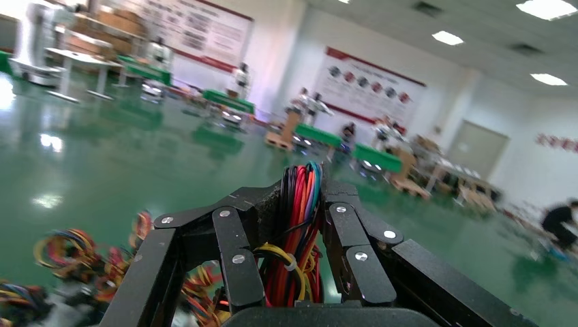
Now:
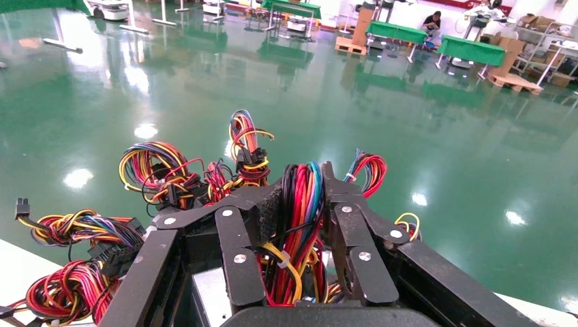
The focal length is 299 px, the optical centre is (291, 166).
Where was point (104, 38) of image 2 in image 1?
[24, 100]
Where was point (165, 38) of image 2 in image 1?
[96, 109]
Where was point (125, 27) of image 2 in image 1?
[52, 93]
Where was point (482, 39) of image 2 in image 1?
[387, 150]
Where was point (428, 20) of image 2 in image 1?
[345, 129]
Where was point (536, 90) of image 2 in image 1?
[426, 195]
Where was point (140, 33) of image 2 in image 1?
[68, 100]
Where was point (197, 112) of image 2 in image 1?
[116, 186]
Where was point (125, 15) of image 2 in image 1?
[56, 82]
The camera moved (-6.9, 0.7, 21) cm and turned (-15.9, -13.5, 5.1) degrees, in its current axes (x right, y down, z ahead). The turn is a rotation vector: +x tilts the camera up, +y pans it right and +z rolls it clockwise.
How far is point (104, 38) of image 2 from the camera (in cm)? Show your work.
In image 1: (24, 100)
Lens distortion: small
With the camera's turn undone = (24, 100) rotated by (15.9, 13.5, -5.1) degrees = (107, 45)
Shift in y = 45 - 38 = 7 px, too small to triangulate
Depth by eye ≈ 421.2 cm
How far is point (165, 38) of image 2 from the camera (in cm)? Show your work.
In image 1: (96, 109)
Lens distortion: small
With the camera's turn undone = (96, 109) rotated by (15.9, 13.5, -5.1) degrees = (166, 43)
Shift in y = 43 - 38 = 5 px, too small to triangulate
Depth by eye ≈ 469.2 cm
